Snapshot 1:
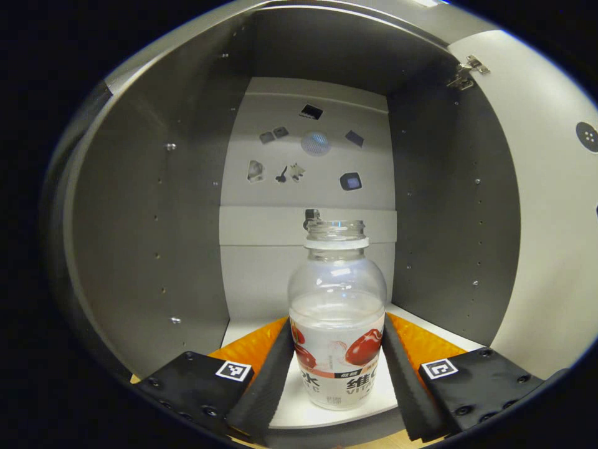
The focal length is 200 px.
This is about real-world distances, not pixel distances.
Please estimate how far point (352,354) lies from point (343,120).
467 millimeters

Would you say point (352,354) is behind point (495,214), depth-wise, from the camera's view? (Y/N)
N

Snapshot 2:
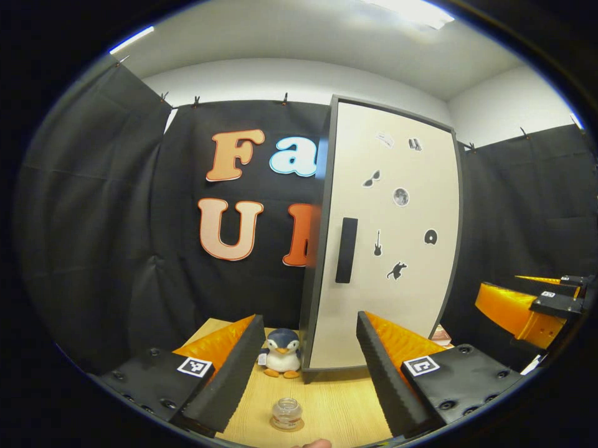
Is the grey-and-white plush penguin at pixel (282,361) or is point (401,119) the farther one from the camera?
The grey-and-white plush penguin at pixel (282,361)

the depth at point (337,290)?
373 millimeters

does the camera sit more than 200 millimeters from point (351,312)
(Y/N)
Y

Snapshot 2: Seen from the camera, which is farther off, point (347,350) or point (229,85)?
Point (229,85)

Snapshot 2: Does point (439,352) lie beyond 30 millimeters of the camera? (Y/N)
Y

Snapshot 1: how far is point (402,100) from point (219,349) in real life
575 millimeters

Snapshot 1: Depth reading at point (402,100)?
345 millimeters

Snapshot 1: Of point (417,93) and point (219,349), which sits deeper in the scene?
Point (417,93)

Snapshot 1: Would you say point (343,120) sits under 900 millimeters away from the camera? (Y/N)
Y

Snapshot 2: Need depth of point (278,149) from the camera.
889 millimeters

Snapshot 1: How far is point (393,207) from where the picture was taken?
387 millimeters

